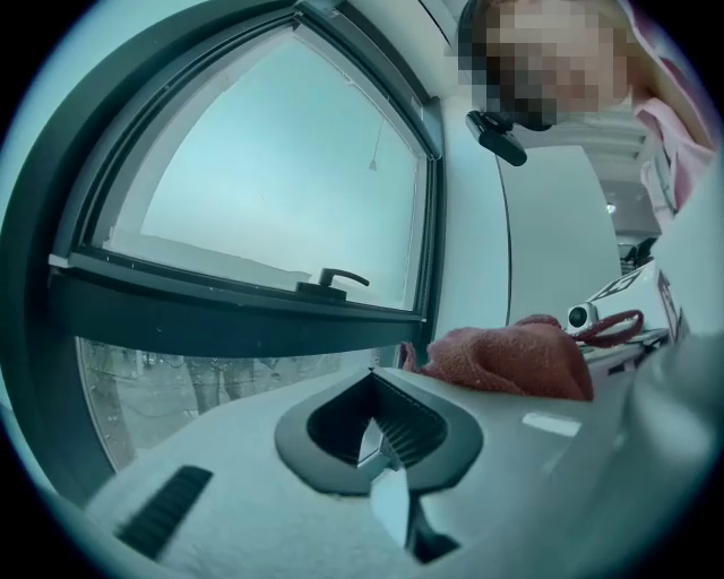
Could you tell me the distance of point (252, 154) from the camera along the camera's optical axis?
238 mm

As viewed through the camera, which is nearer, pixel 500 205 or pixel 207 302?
pixel 207 302

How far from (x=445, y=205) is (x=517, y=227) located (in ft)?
1.008

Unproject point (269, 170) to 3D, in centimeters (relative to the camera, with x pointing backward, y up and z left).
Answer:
(-26.8, 22.4, 18.4)

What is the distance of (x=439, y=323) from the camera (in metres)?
0.628

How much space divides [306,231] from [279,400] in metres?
0.334

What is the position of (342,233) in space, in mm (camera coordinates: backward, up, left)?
(-415, 132, 58)

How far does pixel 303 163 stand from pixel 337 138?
0.153 metres

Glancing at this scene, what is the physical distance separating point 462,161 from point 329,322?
919mm

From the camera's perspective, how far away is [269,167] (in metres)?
0.267

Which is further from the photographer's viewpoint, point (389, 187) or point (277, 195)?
point (389, 187)

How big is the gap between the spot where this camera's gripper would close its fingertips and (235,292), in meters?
0.199

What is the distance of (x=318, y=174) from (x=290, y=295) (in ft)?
0.944

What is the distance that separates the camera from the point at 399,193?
0.607 metres

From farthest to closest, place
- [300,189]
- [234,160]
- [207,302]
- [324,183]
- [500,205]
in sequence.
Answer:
[500,205] > [324,183] > [300,189] > [234,160] > [207,302]

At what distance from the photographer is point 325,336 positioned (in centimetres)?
30.8

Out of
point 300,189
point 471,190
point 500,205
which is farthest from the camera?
point 471,190

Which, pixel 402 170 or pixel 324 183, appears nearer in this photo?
pixel 324 183

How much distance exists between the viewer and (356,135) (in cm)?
42.5

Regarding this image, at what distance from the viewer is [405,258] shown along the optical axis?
0.652 m

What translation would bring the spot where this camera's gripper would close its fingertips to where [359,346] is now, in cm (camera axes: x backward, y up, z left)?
(-27.2, -8.6, 2.3)

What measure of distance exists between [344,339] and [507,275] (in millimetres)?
596

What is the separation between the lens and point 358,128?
16.76 inches

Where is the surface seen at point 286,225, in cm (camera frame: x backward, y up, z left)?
(-30.8, 11.9, 15.4)

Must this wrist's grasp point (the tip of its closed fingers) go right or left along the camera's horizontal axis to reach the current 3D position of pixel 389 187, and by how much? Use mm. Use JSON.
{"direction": "right", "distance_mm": 78}

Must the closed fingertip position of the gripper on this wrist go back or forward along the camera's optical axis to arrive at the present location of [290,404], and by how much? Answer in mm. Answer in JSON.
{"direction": "back", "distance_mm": 47}

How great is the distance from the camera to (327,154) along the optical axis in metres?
0.360
